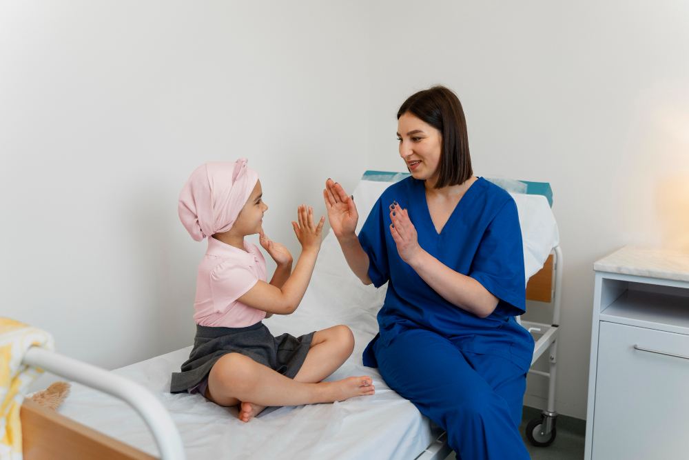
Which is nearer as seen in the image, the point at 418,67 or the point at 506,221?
the point at 506,221

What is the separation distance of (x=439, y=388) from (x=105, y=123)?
1.17 meters

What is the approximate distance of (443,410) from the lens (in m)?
1.27

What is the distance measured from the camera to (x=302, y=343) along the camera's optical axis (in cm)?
146

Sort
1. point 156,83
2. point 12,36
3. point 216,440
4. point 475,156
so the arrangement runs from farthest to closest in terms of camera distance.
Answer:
1. point 475,156
2. point 156,83
3. point 12,36
4. point 216,440

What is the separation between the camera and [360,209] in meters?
2.22

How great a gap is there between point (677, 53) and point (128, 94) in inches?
70.9

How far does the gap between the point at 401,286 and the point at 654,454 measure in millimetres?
898

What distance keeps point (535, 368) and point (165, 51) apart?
1832 millimetres

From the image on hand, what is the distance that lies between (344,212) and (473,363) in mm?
546

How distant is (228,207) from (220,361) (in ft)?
1.17

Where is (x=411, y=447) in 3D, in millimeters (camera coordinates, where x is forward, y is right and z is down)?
(1250, 147, 477)

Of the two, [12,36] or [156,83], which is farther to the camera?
[156,83]

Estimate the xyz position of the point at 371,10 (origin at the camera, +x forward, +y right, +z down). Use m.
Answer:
(2.68, 0.12, -1.03)

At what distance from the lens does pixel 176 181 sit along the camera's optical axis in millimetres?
1866

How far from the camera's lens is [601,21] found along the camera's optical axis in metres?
2.07

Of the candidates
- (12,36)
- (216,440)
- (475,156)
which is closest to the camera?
(216,440)

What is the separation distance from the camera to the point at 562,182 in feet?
7.22

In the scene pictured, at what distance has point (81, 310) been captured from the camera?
1.62 meters

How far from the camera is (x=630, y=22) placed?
6.62 ft

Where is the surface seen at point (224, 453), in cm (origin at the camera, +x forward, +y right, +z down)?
(109, -23, 43)

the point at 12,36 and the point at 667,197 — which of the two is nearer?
the point at 12,36

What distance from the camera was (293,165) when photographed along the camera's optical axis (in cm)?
234
